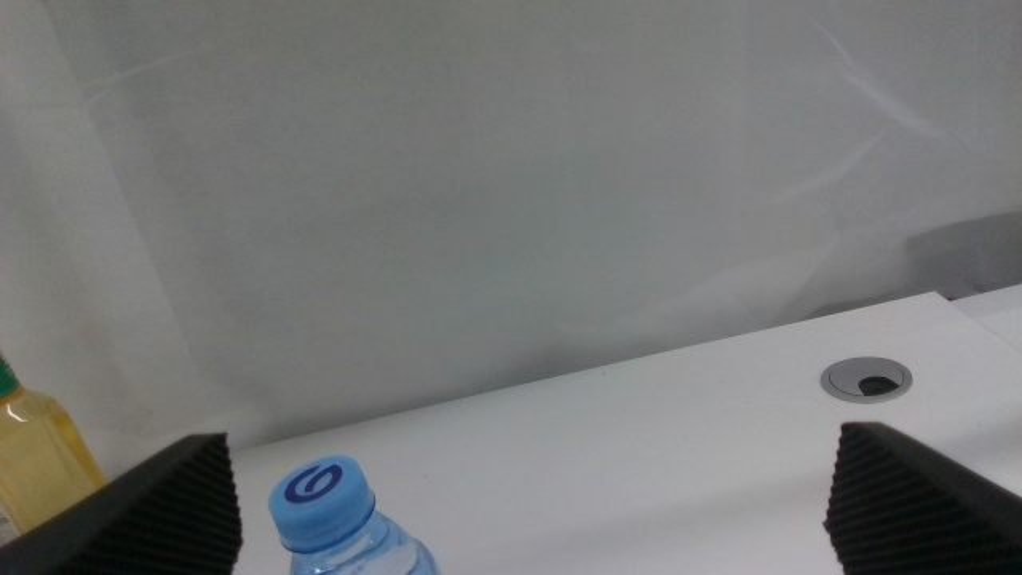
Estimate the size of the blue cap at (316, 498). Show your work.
Physical size ≈ 2.8 cm
Endpoints: (301, 466), (338, 541)
Size in pixels = √((338 − 301)² + (541 − 466)²) = 84 px
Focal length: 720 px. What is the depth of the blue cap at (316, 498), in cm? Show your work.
Distance from the camera = focal length × physical size ÷ size in pixels = 720 × 2.8 ÷ 84 = 24.0 cm
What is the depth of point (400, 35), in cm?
50.3
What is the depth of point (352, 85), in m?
0.51
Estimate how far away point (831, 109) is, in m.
0.55
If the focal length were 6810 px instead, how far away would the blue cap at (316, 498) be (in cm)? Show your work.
Distance from the camera = focal length × physical size ÷ size in pixels = 6810 × 2.8 ÷ 84 = 227.0 cm
